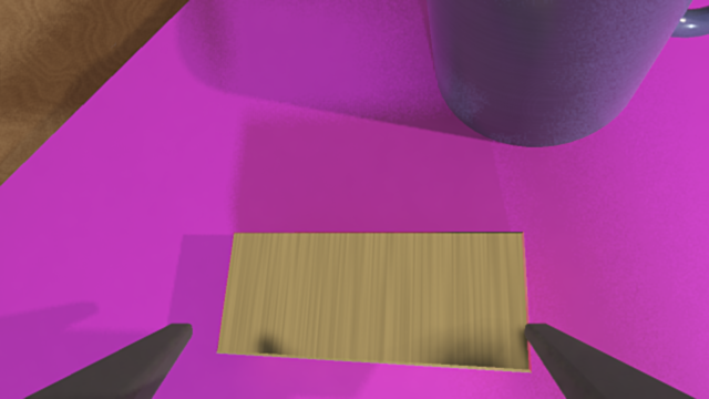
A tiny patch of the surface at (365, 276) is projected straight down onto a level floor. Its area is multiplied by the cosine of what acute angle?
0°
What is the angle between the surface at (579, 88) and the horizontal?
90°
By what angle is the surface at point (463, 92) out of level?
90°
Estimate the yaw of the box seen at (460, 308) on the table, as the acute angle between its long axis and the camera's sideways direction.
3°
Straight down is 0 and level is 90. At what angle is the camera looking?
23°
